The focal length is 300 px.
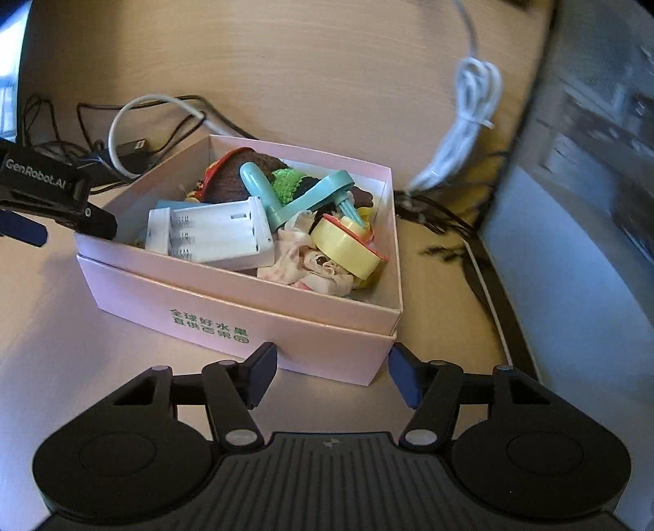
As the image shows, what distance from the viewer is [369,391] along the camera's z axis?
0.624 feet

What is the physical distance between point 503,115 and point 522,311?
0.767 feet

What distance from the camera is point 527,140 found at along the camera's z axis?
0.717ft

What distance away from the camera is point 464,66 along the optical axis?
9.57 inches

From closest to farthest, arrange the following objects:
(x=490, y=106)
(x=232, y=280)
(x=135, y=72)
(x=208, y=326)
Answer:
(x=232, y=280) → (x=208, y=326) → (x=490, y=106) → (x=135, y=72)

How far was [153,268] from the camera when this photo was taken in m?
0.136

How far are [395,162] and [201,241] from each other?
0.261 m

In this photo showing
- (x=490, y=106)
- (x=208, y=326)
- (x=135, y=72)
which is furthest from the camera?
(x=135, y=72)

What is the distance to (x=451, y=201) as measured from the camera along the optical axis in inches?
13.89

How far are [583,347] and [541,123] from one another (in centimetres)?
19.8

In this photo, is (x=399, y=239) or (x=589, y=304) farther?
(x=399, y=239)

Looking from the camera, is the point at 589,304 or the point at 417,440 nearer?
the point at 417,440

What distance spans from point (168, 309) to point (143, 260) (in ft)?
0.097

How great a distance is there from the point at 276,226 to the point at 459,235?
25.1 centimetres

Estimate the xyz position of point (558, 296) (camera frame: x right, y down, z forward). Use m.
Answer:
(0.156, 0.014, 0.168)

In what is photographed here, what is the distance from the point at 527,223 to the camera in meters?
0.219

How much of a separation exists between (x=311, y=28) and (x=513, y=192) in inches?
10.81

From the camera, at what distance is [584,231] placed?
0.150 metres

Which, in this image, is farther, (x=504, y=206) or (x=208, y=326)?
(x=504, y=206)

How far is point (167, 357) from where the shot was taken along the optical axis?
0.576 feet

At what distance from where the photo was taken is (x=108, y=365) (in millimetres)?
160

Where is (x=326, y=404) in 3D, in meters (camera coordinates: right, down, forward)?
(-0.003, 0.080, 0.179)

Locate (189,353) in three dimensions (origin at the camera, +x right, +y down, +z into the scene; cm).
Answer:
(-9.2, 5.0, 17.9)
